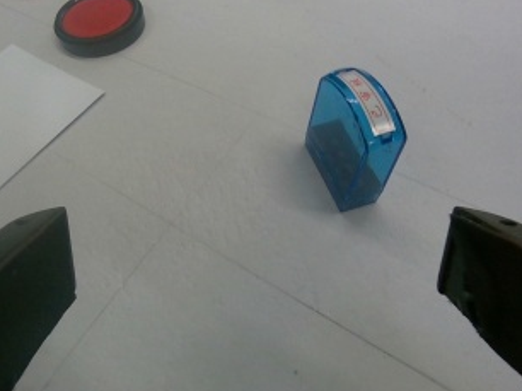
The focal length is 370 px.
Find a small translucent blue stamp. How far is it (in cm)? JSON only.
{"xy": [357, 137], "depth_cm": 15.6}
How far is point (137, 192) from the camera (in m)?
0.213
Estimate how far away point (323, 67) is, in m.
0.252
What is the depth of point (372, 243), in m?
0.186
